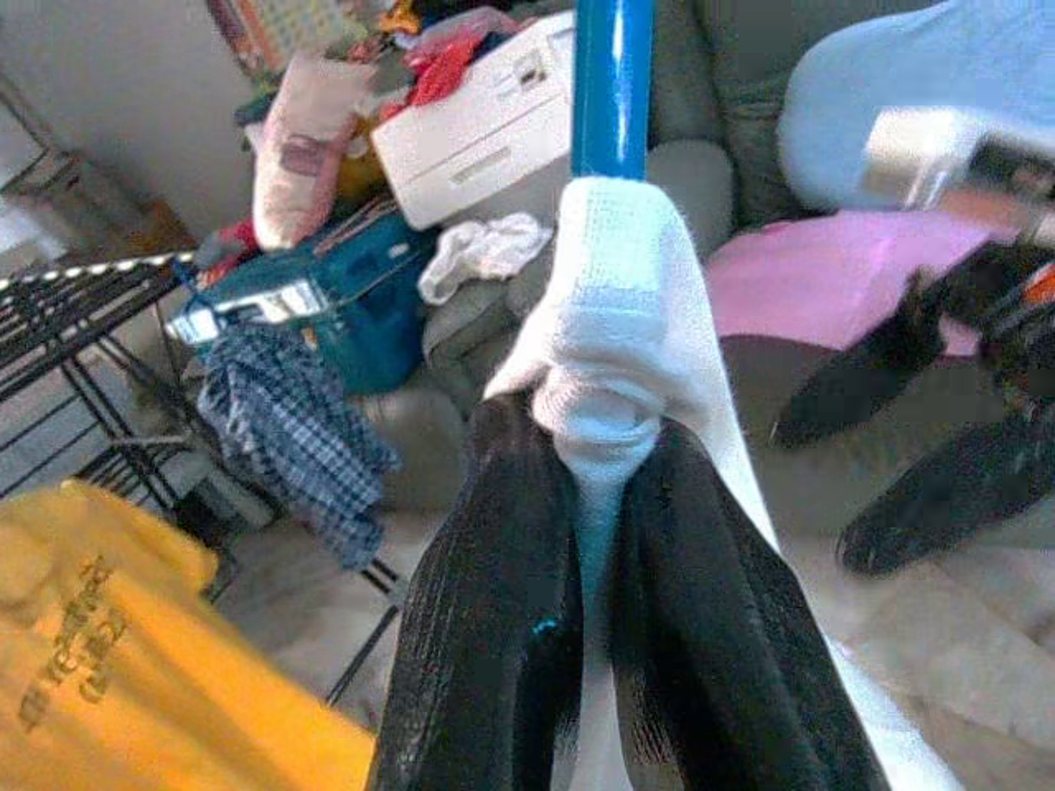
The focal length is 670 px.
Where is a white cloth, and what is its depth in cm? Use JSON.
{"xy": [488, 251], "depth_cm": 106.3}
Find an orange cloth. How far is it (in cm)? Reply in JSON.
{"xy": [134, 691], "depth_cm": 67.5}
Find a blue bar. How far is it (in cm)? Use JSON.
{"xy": [614, 28], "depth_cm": 7.7}
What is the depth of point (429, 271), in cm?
109.5
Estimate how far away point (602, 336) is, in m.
0.070
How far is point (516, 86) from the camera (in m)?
1.043
